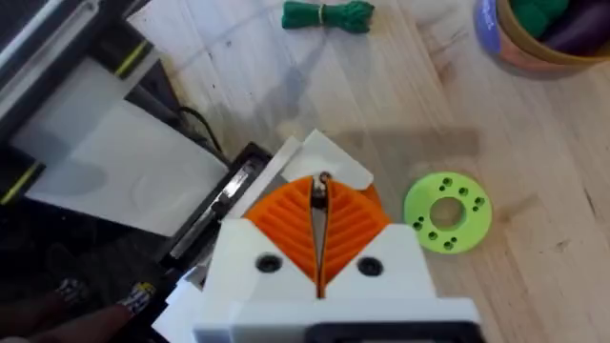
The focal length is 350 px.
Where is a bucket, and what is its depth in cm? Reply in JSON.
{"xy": [534, 43], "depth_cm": 29.0}
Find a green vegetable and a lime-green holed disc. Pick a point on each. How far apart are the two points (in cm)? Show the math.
Green vegetable: pixel (328, 14), depth: about 37.5 cm
Lime-green holed disc: pixel (448, 211), depth: about 38.8 cm
Difference across the image: about 25.3 cm
Depth difference = 38.8 - 37.5 = 1.3 cm
Straight-line distance = sqrt(difference across the image^2 + depth difference^2) = sqrt(25.3^2 + 1.3^2) = 25.3 cm
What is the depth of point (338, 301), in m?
0.095
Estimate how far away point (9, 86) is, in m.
0.144
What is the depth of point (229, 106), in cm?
41.8
